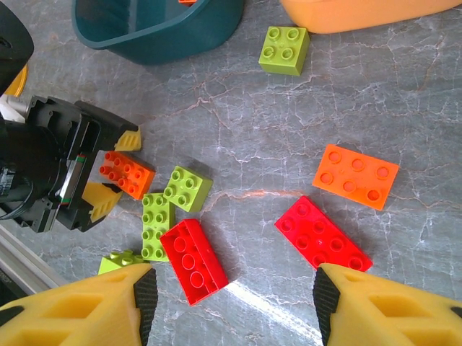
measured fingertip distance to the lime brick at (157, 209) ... 18.9 centimeters.
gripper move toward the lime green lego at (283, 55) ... Right by 3.8 centimeters, up by 5.7 centimeters, forward by 16.8 centimeters.
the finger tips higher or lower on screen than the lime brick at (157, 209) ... Lower.
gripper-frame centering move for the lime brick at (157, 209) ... Left by 7.3 centimeters, down by 7.8 centimeters.
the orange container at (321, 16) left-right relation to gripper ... Right.
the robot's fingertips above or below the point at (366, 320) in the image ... Above.
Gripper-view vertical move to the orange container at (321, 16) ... Up.
